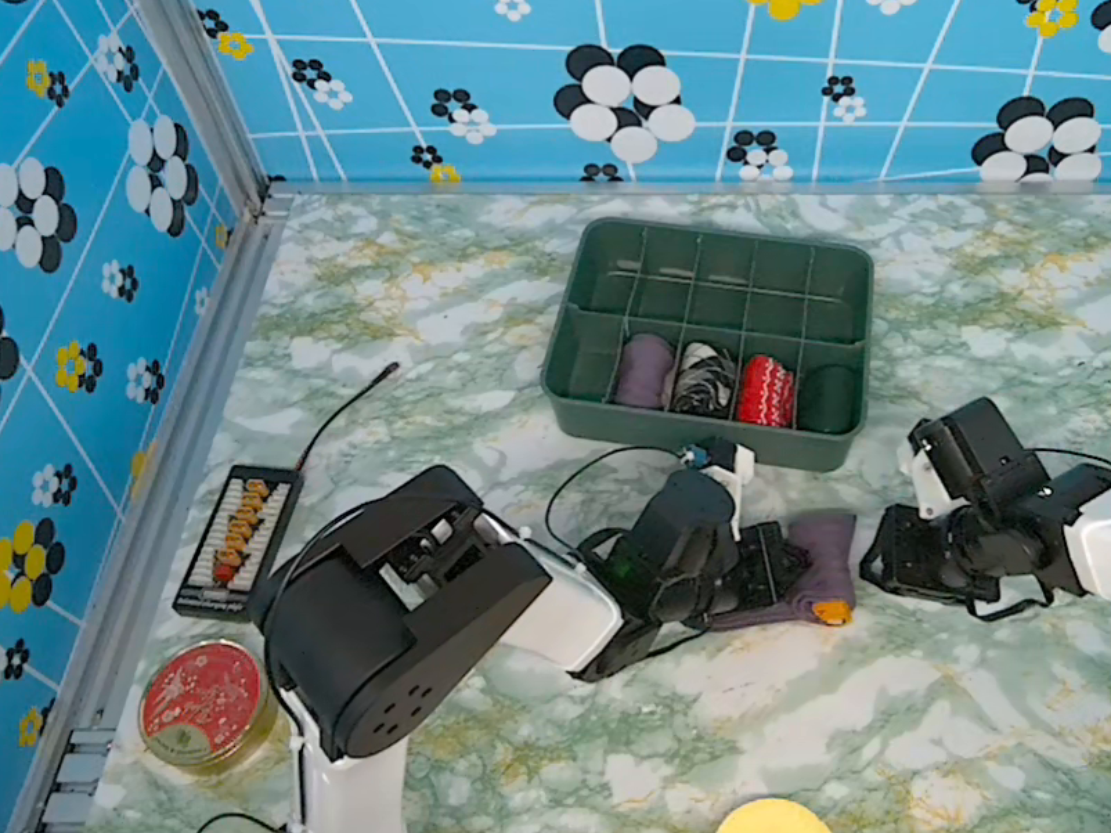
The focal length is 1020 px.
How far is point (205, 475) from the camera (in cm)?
99.4
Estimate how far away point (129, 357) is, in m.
1.031
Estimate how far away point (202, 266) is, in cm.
117.5
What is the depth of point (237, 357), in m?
1.087
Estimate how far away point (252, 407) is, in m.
1.039
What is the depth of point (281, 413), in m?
1.036
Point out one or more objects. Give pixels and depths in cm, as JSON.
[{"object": "black antenna cable", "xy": [389, 370], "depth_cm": 106.7}, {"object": "purple rolled sock", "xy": [646, 357], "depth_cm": 99.8}, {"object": "green compartment tray", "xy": [758, 335], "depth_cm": 100.8}, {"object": "green rolled sock", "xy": [826, 383], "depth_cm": 98.7}, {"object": "black white rolled sock", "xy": [704, 377], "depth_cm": 97.8}]
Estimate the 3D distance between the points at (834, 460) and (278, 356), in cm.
59.0
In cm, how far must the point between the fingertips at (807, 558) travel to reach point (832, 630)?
6.4
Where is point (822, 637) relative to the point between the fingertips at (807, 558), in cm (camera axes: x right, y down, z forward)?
0.9, 5.9, -3.3
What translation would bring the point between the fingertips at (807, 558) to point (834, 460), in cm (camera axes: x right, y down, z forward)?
3.6, -7.6, 7.1
